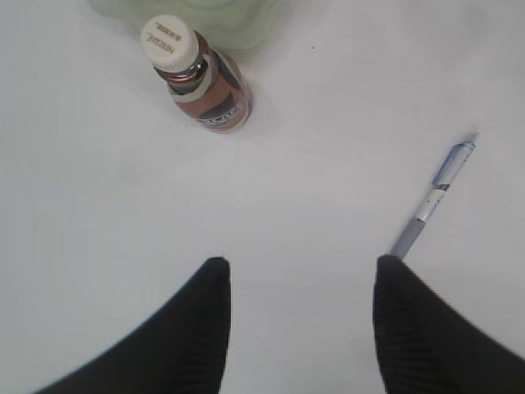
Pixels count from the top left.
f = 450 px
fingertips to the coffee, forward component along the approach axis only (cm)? 21.1 cm.
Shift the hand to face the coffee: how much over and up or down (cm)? Left 6.7 cm, then up 1.6 cm.
